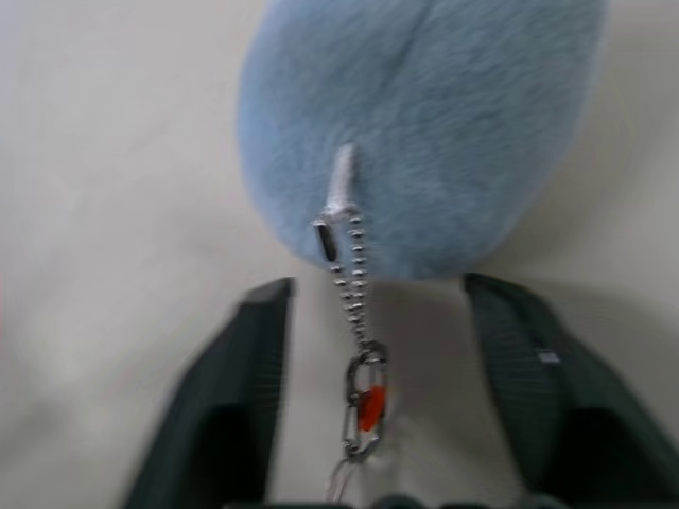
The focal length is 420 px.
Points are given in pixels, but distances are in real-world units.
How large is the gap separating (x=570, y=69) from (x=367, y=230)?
4.6 cm

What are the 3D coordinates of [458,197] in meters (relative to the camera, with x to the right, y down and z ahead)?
(0.024, -0.011, 0.078)

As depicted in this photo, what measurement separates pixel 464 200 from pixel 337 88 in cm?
3.2

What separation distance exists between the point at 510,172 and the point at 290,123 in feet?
0.143

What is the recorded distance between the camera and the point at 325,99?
79mm

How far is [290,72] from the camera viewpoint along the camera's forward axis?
3.13 inches

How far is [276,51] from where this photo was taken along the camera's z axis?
0.264ft

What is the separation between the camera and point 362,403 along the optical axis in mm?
93

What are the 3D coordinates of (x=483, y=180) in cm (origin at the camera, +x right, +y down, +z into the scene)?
(2.8, -1.4, 7.7)

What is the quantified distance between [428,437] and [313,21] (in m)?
0.090

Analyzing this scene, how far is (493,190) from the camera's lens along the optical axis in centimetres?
7.9

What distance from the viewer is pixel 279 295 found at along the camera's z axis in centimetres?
9.3

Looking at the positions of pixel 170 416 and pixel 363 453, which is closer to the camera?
pixel 170 416

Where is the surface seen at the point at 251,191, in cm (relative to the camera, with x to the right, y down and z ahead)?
(-1.9, -1.5, 9.6)

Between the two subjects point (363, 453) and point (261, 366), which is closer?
point (261, 366)

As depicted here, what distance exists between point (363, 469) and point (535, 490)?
0.133 feet

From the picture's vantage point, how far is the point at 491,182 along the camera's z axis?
0.255 feet

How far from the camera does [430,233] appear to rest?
0.081 m

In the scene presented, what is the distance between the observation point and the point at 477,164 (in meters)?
0.075

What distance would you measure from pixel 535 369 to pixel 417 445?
0.039 meters
